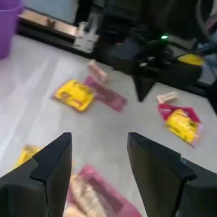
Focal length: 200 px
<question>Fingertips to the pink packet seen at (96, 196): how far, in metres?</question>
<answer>0.199 metres</answer>
